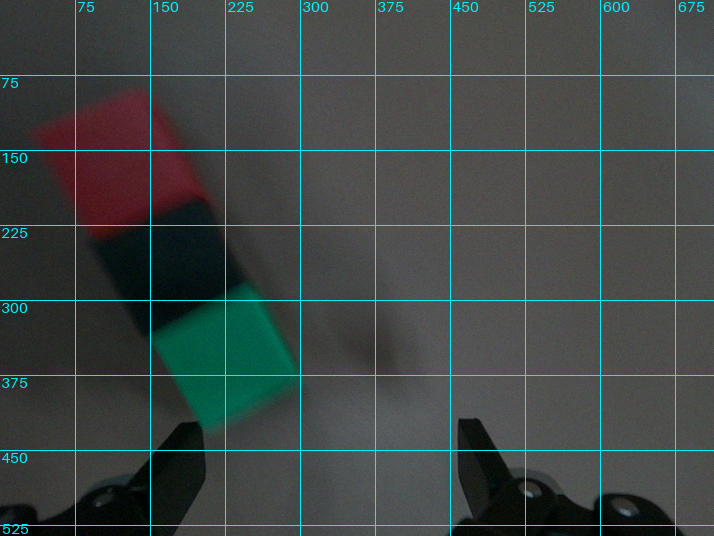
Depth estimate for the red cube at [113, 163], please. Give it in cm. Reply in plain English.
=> Around 13 cm.
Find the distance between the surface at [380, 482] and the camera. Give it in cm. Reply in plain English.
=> The surface at [380, 482] sits about 19 cm away.
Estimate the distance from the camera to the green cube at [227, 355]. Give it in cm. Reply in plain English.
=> Roughly 13 cm.
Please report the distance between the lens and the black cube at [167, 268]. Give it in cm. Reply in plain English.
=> The black cube at [167, 268] sits about 13 cm away.
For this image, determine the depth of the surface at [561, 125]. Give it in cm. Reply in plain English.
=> Its depth is about 20 cm.
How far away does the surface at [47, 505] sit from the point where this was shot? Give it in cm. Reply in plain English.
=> Estimated at 16 cm.
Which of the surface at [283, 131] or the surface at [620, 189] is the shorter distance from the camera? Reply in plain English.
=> The surface at [283, 131], by the look of it.
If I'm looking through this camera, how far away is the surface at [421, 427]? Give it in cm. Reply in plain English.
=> 19 cm, roughly.
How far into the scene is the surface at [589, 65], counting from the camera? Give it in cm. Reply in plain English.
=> 20 cm from the camera.
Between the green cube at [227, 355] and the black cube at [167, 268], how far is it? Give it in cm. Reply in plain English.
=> About 3 cm.
